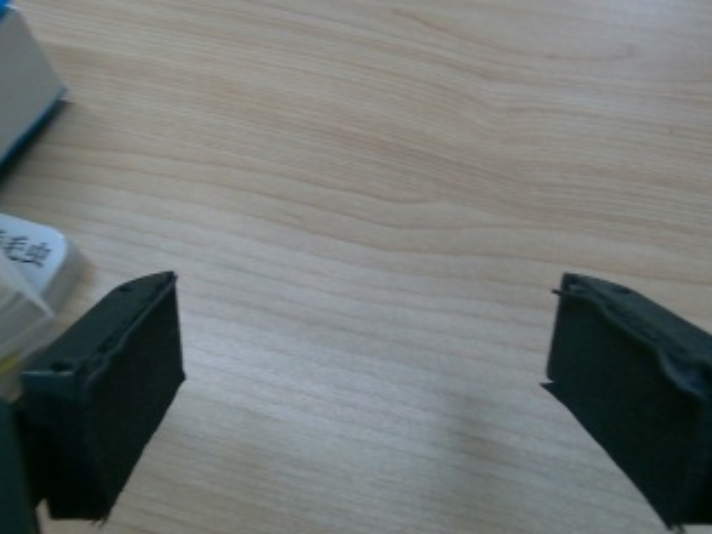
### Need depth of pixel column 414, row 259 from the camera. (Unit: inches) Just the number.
5.9

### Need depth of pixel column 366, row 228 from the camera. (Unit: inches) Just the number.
6.1

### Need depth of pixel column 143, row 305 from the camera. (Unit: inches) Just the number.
3.1

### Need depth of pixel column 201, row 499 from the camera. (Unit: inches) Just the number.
4.7

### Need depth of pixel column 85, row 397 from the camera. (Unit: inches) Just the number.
2.3

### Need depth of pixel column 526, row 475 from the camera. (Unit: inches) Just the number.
4.9

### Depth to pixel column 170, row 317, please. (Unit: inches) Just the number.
3.4

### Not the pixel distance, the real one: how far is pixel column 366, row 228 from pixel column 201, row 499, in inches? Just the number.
3.6

